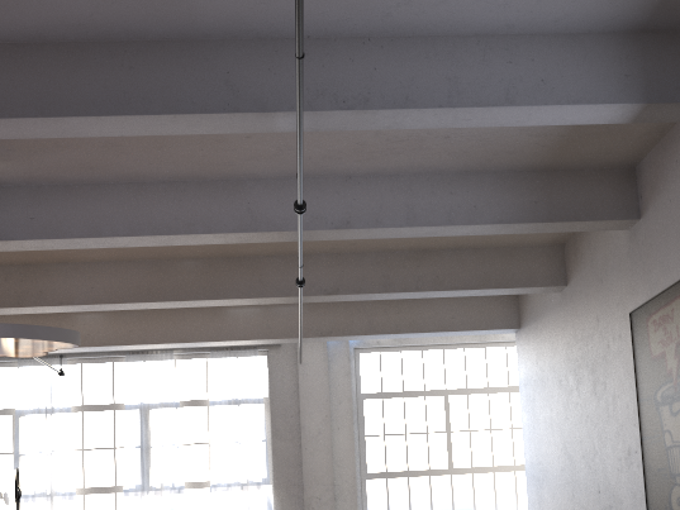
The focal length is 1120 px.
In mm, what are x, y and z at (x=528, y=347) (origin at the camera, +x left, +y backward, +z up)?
(-2603, -15314, -1272)

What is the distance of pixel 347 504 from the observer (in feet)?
58.6

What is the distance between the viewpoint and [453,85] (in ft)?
24.2

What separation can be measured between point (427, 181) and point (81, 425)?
9883mm

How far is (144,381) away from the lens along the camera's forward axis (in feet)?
59.8

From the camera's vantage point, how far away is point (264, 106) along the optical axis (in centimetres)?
730

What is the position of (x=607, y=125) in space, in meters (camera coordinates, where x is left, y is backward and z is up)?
(-2.20, -9.27, 1.06)

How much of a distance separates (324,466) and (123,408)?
3399mm

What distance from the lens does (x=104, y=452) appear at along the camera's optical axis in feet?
59.2

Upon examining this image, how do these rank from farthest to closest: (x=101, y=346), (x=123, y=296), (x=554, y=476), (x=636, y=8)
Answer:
1. (x=101, y=346)
2. (x=554, y=476)
3. (x=123, y=296)
4. (x=636, y=8)

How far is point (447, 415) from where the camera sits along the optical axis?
60.8 ft

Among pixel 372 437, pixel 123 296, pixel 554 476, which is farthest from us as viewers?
pixel 372 437

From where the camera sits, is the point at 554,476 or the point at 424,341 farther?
the point at 424,341

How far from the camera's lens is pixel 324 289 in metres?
13.0

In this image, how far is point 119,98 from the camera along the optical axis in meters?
7.28

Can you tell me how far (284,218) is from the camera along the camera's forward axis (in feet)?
33.3

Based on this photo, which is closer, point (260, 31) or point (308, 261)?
point (260, 31)

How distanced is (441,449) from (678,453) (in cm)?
930

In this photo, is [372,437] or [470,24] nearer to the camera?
[470,24]

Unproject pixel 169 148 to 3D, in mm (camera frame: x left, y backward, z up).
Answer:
(1392, -9382, 857)

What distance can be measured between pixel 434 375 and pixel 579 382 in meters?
6.23

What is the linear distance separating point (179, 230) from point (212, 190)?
471 millimetres

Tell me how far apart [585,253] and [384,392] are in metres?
7.05
